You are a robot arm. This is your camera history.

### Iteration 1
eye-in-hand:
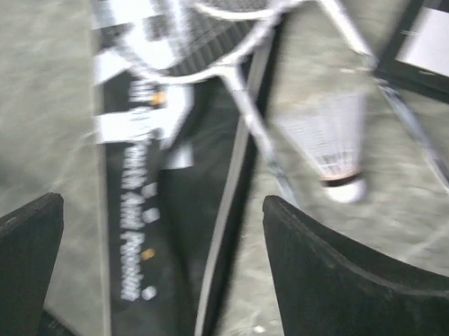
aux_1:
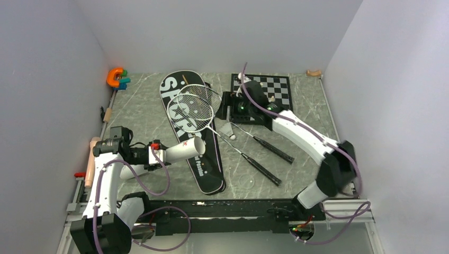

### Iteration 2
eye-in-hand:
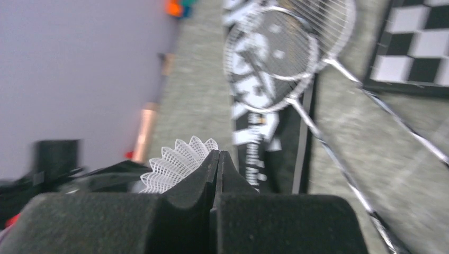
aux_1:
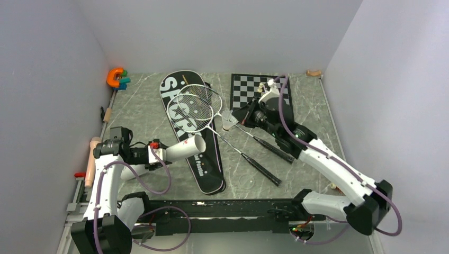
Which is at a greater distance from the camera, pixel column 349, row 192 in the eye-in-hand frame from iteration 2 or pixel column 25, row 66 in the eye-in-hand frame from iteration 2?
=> pixel column 25, row 66 in the eye-in-hand frame from iteration 2
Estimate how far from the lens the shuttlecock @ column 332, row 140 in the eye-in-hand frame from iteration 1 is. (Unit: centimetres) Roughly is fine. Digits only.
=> 29
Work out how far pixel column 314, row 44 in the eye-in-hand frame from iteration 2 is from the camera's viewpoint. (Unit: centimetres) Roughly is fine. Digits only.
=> 41
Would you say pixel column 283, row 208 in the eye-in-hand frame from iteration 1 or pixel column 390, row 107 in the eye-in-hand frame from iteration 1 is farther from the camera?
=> pixel column 390, row 107 in the eye-in-hand frame from iteration 1
